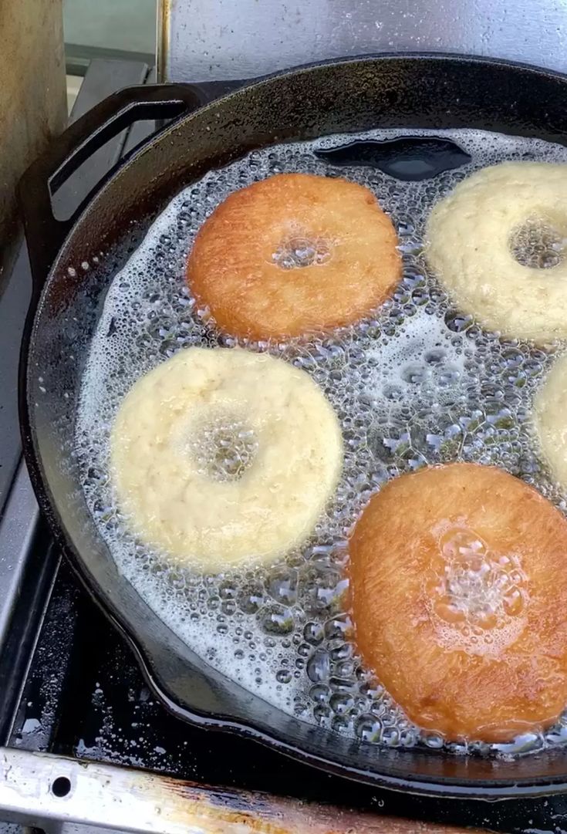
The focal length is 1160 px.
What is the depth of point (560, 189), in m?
0.58
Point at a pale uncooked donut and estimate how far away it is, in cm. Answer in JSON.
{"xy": [193, 490], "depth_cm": 50.9}
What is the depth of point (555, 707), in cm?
47.5
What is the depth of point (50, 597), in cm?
52.0
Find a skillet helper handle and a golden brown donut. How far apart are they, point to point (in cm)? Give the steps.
Skillet helper handle: at (82, 151), depth ≈ 55.0 cm
Golden brown donut: at (294, 257), depth ≈ 58.4 cm
Difference in the image plane ≈ 11.0 cm
Depth difference = 58.4 − 55.0 = 3.4 cm
Distance = √(difference in the image plane² + depth difference²) = √(11.0² + 3.4²) = 11.5 cm
